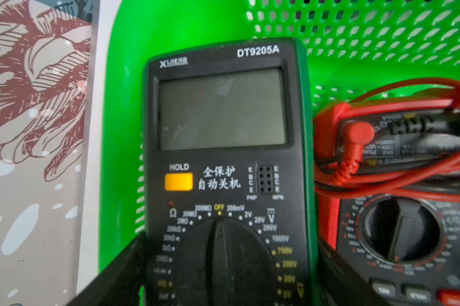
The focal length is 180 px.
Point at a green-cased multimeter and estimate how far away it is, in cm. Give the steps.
Position in the image: (222, 137)
Endpoints: (145, 174), (312, 171)
Size in pixels = √((312 - 145)² + (174 - 171)²) = 167 px
Physical size ≈ 7.5 cm
Depth = focal length × physical size / size in pixels = 180 × 7.5 / 167 = 8.1 cm
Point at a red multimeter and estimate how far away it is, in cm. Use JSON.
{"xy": [395, 233], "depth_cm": 10.3}
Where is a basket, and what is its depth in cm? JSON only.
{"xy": [185, 21], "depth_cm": 11.1}
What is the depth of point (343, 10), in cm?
10.1
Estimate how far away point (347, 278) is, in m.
0.066
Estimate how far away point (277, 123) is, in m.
0.081
